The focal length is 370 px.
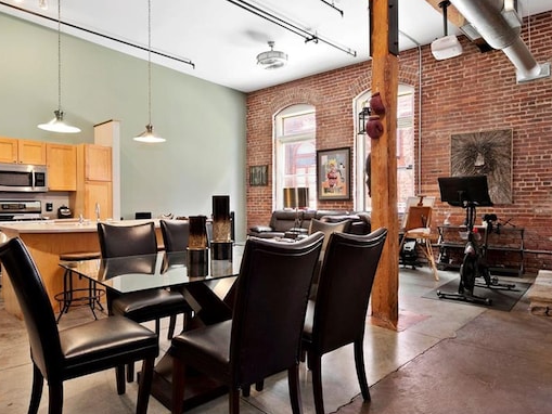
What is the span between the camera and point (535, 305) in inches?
148

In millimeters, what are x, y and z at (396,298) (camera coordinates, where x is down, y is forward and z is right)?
(825, 3389, 1081)

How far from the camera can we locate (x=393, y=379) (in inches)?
95.0

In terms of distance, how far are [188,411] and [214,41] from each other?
5890mm

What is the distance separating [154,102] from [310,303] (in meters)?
6.16

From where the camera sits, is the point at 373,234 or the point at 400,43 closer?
the point at 373,234

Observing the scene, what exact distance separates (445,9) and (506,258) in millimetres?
3713

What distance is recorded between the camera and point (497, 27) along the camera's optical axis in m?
4.01

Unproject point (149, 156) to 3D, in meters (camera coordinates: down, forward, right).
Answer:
(-0.99, 7.27, -2.50)

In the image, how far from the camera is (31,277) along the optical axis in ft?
4.95

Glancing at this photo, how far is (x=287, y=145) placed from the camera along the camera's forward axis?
867 cm

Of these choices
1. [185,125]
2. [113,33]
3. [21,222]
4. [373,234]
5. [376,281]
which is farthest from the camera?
[185,125]

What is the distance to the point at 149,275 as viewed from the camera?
2065 millimetres

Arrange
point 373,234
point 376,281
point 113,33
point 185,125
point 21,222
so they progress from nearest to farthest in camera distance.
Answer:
point 373,234 < point 376,281 < point 21,222 < point 113,33 < point 185,125

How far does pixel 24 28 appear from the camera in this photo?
220 inches

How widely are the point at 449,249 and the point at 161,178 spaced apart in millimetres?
5496

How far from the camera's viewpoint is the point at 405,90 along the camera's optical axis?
271 inches

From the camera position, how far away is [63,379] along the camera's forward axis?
5.20 feet

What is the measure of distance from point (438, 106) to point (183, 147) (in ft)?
16.3

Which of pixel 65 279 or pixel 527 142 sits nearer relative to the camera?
pixel 65 279

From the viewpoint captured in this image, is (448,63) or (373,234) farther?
(448,63)

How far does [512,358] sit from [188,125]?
693 centimetres

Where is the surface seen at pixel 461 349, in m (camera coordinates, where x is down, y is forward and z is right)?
(1.10, 2.92, 1.43)
